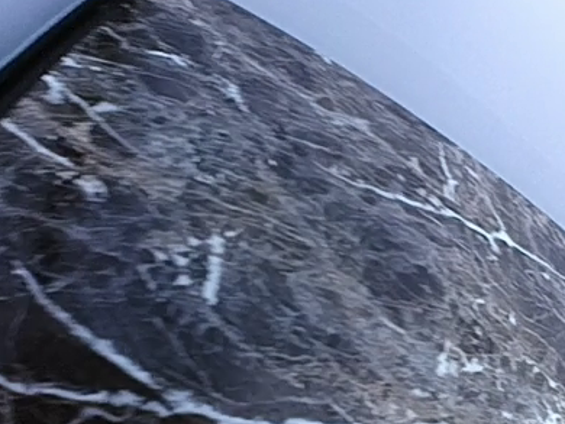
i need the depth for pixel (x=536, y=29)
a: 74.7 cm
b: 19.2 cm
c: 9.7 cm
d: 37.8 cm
d
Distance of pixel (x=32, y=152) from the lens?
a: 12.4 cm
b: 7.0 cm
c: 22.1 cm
c
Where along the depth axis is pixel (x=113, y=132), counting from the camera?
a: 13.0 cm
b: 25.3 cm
b
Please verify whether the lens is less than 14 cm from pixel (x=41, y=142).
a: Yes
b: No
b
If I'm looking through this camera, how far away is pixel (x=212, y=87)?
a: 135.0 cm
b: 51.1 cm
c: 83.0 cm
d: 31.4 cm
d
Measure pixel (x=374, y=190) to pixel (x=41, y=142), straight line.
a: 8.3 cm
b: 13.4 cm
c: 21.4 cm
c
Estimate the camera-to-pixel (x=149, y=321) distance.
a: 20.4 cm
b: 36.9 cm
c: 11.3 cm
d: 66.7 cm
a
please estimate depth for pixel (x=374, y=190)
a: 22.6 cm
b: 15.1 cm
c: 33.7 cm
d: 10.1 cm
c
